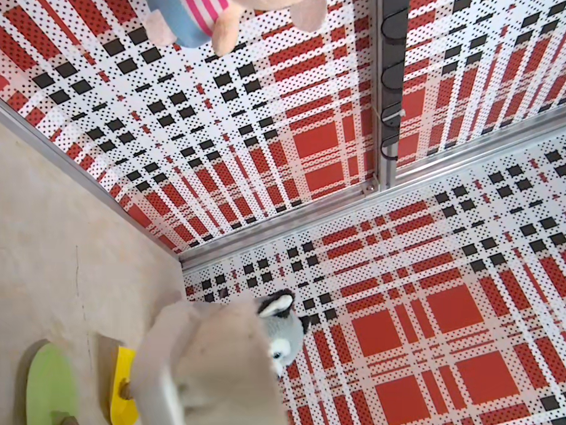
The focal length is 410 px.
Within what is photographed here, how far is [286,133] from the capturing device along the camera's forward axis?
2.301ft

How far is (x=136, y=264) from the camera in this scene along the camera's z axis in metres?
0.644

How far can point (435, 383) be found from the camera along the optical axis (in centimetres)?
76.8

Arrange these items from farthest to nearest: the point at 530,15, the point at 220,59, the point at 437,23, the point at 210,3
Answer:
the point at 530,15
the point at 437,23
the point at 220,59
the point at 210,3

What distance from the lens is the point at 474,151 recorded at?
88.8 centimetres

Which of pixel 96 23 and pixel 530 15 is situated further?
pixel 530 15

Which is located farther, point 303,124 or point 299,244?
point 299,244

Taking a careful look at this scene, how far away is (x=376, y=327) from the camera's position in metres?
0.820

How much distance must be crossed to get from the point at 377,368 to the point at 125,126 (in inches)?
23.39

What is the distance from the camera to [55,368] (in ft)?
1.233

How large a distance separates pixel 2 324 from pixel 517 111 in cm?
88.0

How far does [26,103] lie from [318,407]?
678 mm

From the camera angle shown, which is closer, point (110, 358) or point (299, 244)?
point (110, 358)

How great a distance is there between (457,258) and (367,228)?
16.8 cm

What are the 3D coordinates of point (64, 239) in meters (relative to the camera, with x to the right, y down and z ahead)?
(-0.268, 0.030, 0.469)

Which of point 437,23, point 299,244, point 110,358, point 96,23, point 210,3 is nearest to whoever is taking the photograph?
point 210,3

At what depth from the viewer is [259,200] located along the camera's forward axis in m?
0.848

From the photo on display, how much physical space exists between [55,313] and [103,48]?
294 millimetres

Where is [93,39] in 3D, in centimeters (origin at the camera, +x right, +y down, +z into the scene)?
(-22.2, -18.9, 46.2)

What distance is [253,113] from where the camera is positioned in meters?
0.640

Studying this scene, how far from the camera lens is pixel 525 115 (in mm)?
867

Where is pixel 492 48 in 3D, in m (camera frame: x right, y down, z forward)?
(0.293, -0.220, 0.669)

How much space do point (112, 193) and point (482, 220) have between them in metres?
0.687
